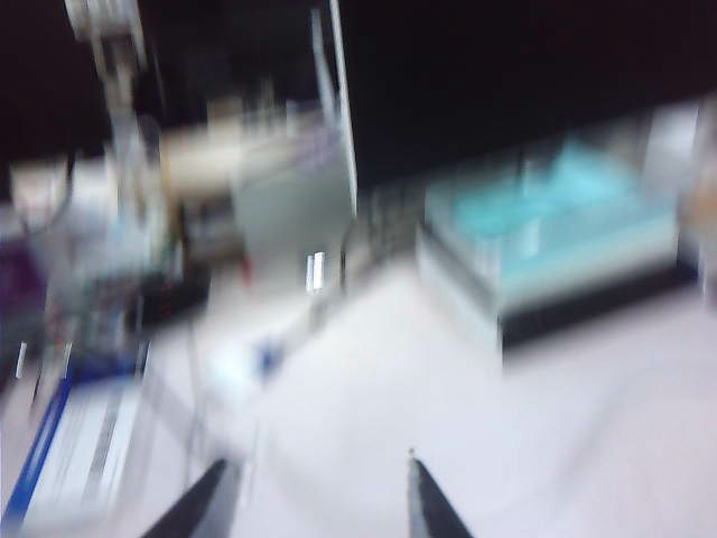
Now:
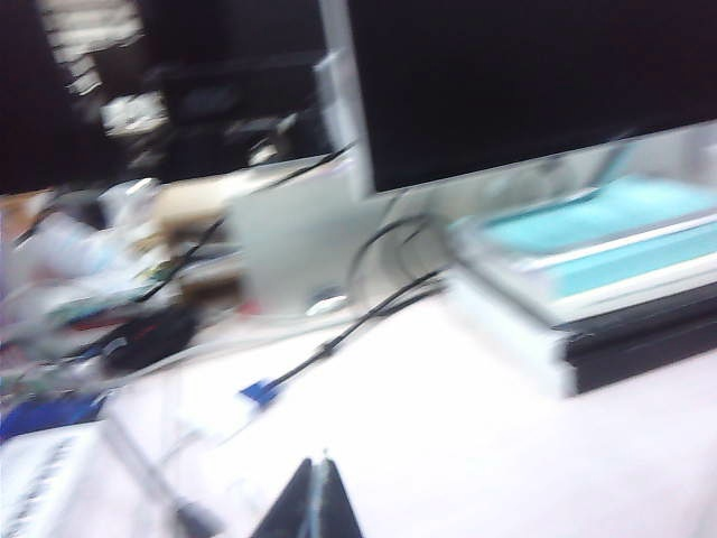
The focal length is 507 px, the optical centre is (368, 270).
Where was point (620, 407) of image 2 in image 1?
[543, 359]
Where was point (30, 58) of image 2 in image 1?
[45, 44]
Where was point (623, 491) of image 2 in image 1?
[536, 423]
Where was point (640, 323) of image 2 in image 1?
[565, 295]
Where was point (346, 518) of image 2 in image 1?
on the gripper
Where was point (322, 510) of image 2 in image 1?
on the gripper
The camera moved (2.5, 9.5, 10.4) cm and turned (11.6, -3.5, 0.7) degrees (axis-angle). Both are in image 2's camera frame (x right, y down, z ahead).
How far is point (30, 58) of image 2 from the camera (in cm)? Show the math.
Match in image 1: (45, 44)
Lens distortion: small
With the camera's turn undone = (45, 44) rotated by (-11.6, 3.5, -0.7) degrees = (103, 167)
Disparity in y = 167 − 58 = 109 px
Pixels from centre = 167 − 270 = -103 px
Depth = (focal length × move down − pixels from centre × move ahead) / disparity = (507 × 9.5 − (-103) × 10.4) / 109 = (4816.5 − (-1071.2)) / 109 = 5887.7 / 109 = 54.0 cm
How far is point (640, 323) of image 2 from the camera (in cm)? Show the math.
Match in image 1: (565, 295)
Lens distortion: small
With the camera's turn undone = (565, 295) rotated by (-11.6, 3.5, -0.7) degrees = (609, 400)
Disparity in y = 400 − 323 = 77 px
Pixels from centre = 400 − 270 = 130 px
Depth = (focal length × move down − pixels from centre × move ahead) / disparity = (507 × 9.5 − 130 × 10.4) / 77 = (4816.5 − 1352) / 77 = 3464.5 / 77 = 45.0 cm
